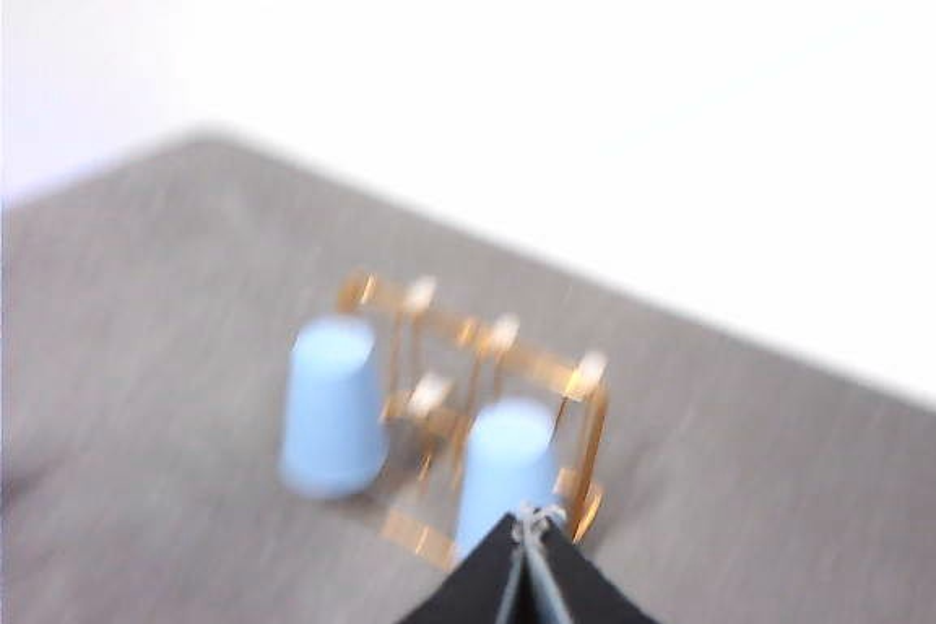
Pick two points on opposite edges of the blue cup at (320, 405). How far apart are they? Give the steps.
Actual span ≈ 6.8 cm
Endpoints: (286, 402), (381, 411)
Span in pixels = √((381 - 286)² + (411 - 402)²) = 95 px
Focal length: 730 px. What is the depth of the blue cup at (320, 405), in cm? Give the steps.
Depth = focal length × actual span / span in pixels = 730 × 6.8 / 95 = 52.3 cm
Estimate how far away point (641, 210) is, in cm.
85.6
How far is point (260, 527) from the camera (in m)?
0.587
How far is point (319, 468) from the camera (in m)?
0.551
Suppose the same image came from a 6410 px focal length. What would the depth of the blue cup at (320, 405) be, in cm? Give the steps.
Depth = focal length × actual span / span in pixels = 6410 × 6.8 / 95 = 458.8 cm
